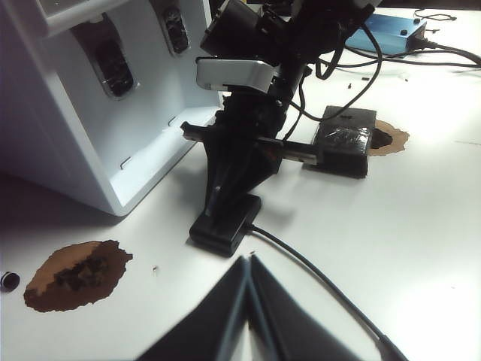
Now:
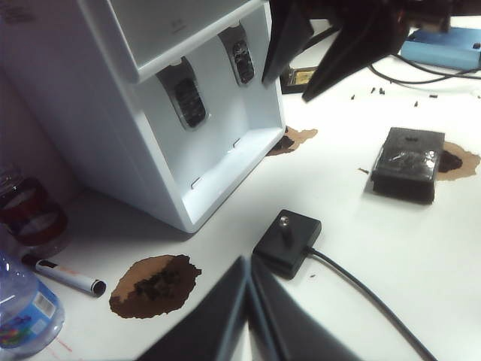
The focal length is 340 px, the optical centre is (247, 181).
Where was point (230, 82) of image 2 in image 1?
[162, 51]
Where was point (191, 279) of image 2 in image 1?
[120, 265]
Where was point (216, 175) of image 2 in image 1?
[149, 154]
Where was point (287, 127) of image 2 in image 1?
hidden
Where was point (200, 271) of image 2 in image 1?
[131, 256]
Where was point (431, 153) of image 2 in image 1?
[364, 129]
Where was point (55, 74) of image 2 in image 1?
out of view
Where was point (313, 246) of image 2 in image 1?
[252, 222]
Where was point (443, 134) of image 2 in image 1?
[374, 112]
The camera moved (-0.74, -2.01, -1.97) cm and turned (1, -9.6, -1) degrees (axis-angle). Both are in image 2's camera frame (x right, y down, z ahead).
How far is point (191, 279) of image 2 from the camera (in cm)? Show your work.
In image 1: (120, 265)
Lens distortion: small
With the camera's turn undone = (120, 265) rotated by (-1, 9.6, 1) degrees = (180, 266)
Parallax in y = 266 - 279 = -13 px
Pixels from centre = 266 - 181 = 85 px
Depth = (focal length · move down - pixels from centre · move ahead) / parallax = (340 · (-2.01) - 85 · (-1.97)) / (-13) = (-683.4 - (-167.45)) / (-13) = -515.95 / (-13) = 39.7 cm
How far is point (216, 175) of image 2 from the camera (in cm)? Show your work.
In image 1: (149, 154)
Lens distortion: small
With the camera's turn undone = (149, 154) rotated by (-1, 9.6, 1) degrees = (209, 160)
Parallax in y = 160 - 175 = -15 px
Pixels from centre = 160 - 181 = -21 px
Depth = (focal length · move down - pixels from centre · move ahead) / parallax = (340 · (-2.01) - (-21) · (-1.97)) / (-15) = (-683.4 - 41.37) / (-15) = -724.77 / (-15) = 48.3 cm
